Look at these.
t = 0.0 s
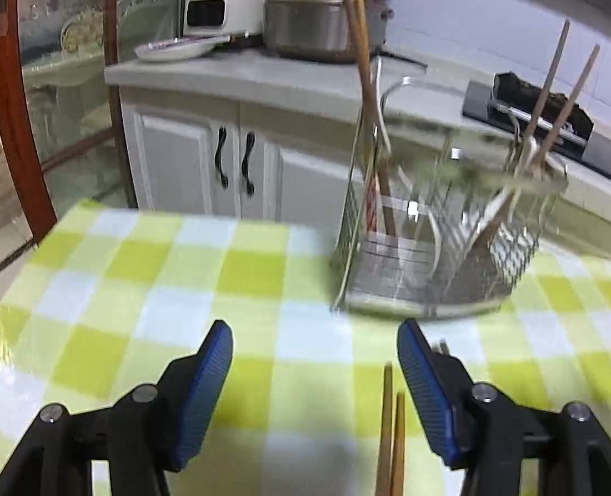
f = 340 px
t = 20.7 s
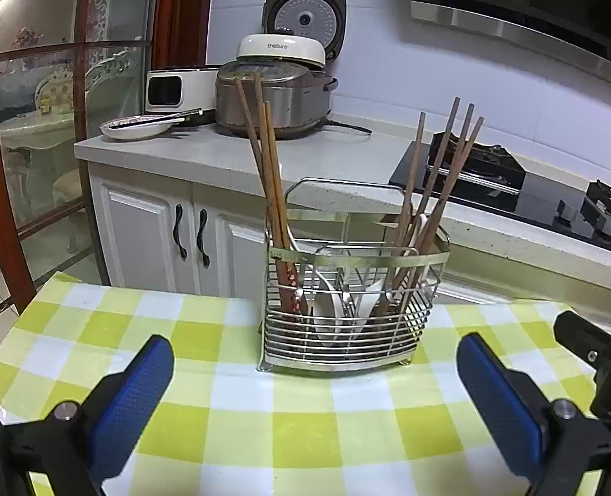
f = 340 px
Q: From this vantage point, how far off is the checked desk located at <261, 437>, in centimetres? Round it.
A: 26
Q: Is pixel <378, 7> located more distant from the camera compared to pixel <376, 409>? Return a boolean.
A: True
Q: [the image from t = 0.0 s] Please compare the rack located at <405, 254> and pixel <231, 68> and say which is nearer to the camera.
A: rack located at <405, 254>
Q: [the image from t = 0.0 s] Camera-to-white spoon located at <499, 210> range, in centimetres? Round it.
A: 20
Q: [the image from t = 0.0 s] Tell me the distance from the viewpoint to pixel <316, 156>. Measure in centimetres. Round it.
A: 56
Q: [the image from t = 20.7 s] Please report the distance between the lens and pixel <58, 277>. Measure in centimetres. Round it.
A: 41
